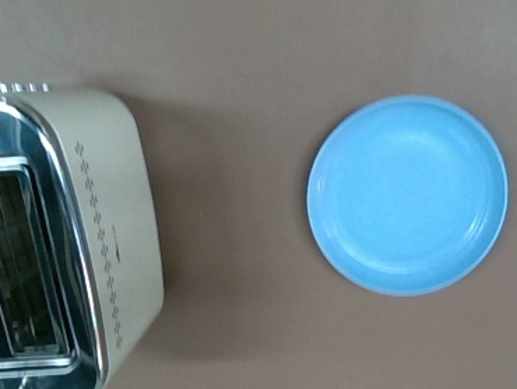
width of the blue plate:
0.198 m
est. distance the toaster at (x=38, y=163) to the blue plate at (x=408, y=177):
0.333 m
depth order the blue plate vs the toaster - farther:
the blue plate
